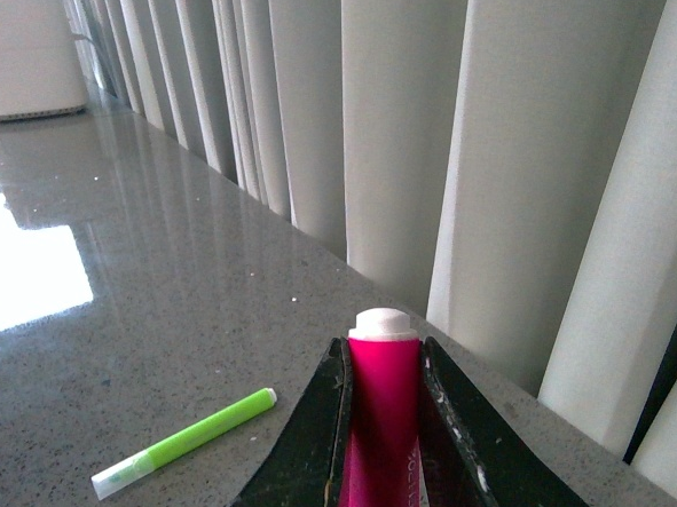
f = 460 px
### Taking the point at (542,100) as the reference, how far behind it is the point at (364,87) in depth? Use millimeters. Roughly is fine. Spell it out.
one hundred twenty-five millimetres

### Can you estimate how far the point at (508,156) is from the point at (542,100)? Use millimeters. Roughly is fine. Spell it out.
forty-four millimetres

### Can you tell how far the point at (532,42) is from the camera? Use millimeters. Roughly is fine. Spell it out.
two hundred eighty-eight millimetres

